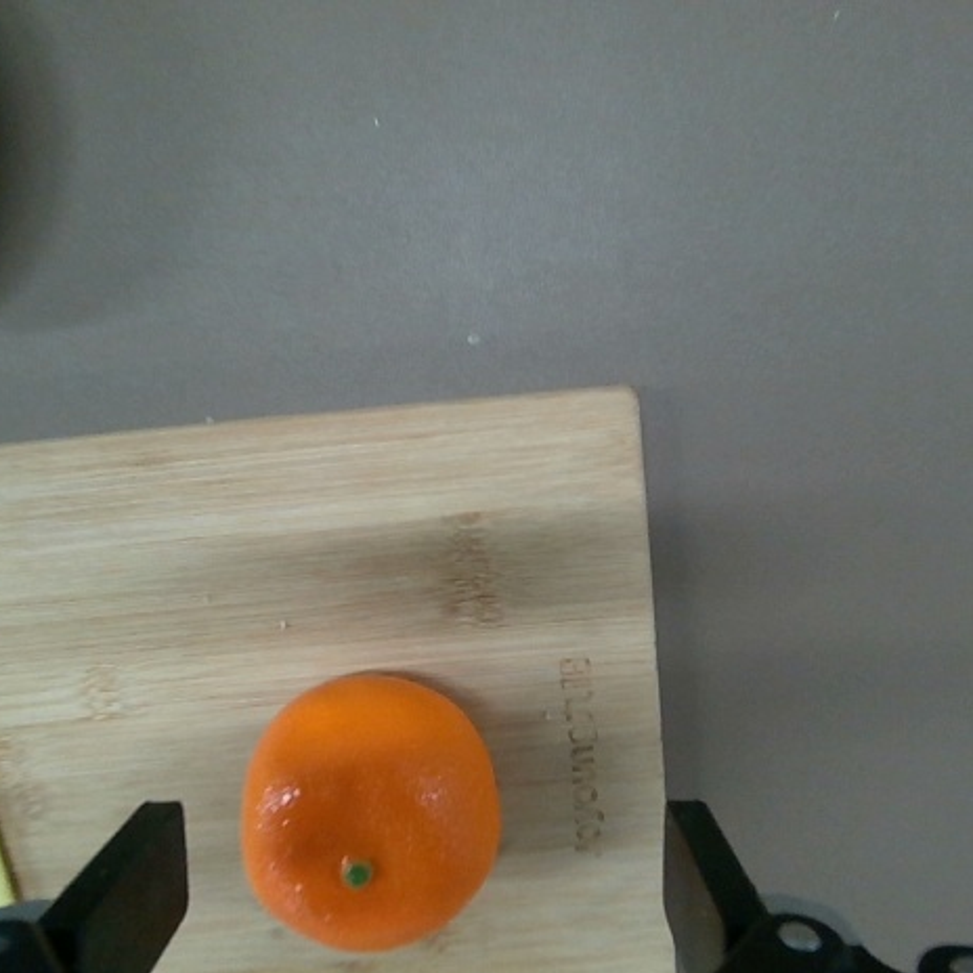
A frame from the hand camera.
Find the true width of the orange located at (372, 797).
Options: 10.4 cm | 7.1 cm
7.1 cm
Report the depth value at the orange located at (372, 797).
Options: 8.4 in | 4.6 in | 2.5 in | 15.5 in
8.4 in
